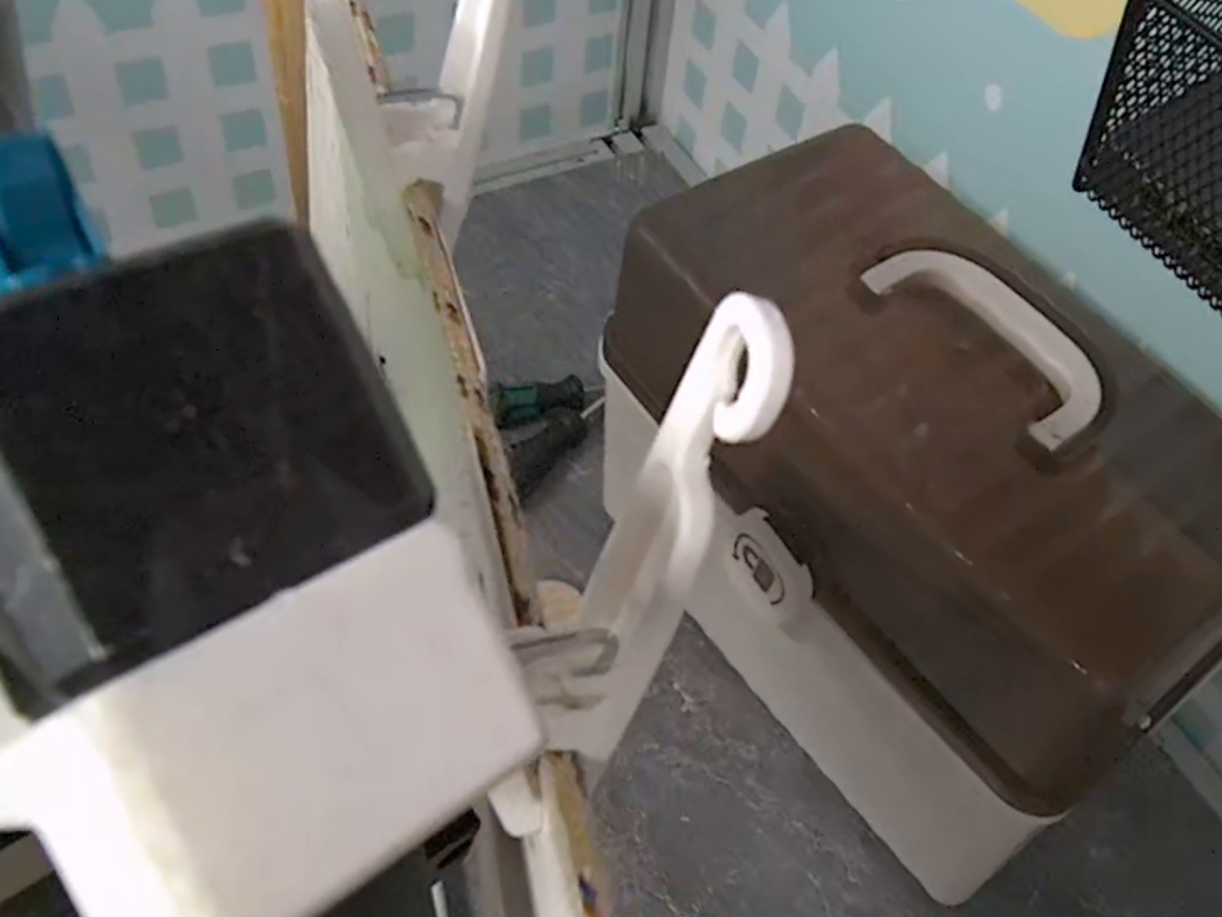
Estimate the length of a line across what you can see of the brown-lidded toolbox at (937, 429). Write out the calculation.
Real size ≈ 25.2 cm
Edge pixels: (720, 647), (1072, 295)
Apparent size = sqrt((1072 - 720)^2 + (647 - 295)^2) = 498 px
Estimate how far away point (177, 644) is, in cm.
8.0
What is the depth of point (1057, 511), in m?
0.481
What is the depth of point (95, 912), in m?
0.089
